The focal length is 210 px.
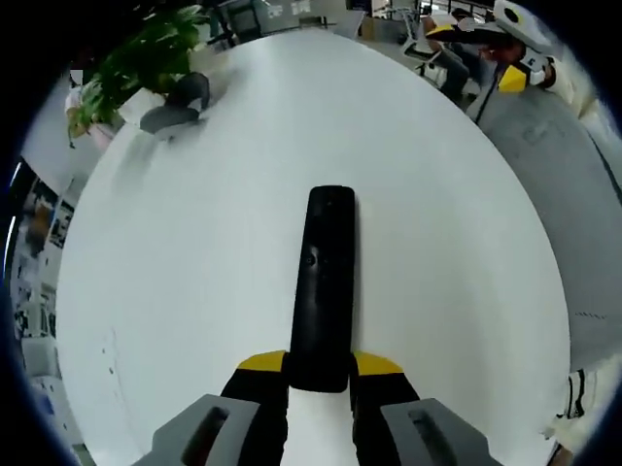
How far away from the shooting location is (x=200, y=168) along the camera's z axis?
21.5 centimetres

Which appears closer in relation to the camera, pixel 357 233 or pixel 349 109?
pixel 357 233

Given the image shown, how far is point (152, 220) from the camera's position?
0.20 metres

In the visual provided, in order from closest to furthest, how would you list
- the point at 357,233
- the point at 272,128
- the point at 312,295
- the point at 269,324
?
the point at 312,295 → the point at 269,324 → the point at 357,233 → the point at 272,128

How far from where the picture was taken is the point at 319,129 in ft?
0.71

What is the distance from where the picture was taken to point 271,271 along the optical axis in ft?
0.53

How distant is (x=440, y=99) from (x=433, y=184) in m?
0.23

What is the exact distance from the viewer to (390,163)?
0.624 ft

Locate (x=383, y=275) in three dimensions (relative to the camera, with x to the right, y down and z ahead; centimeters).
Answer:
(4.7, 2.0, 15.2)

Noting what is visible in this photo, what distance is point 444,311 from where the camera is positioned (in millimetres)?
136

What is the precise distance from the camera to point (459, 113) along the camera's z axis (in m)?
0.23

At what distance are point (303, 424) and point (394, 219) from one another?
7.25 inches

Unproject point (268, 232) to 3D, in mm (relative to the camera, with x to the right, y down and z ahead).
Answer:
(-46, -15, 172)

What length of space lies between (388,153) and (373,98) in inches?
5.26

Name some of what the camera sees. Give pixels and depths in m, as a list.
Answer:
- black remote control [324,282]: 0.124 m
- white table [194,291]: 0.159 m

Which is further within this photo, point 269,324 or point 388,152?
point 388,152

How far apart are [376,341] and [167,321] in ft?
0.63

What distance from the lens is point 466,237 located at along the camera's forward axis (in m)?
0.15
